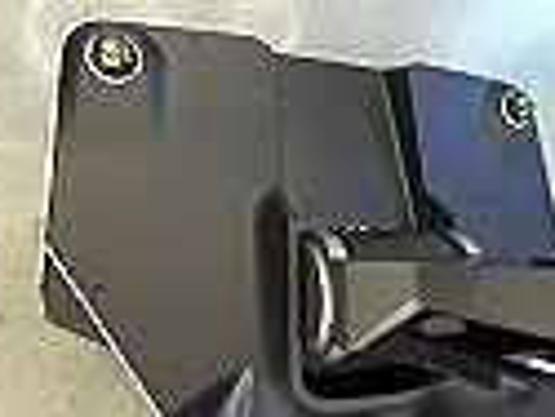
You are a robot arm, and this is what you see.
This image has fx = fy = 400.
Looking through the camera, the surface at (237, 99) is about 45.9 cm away.
In this image, the depth of the surface at (184, 277) is roughly 40.2 cm.
Relative to the camera, the surface at (73, 397) sits at a depth of 66.6 cm.
The surface at (104, 295) sits 38.4 cm from the camera.
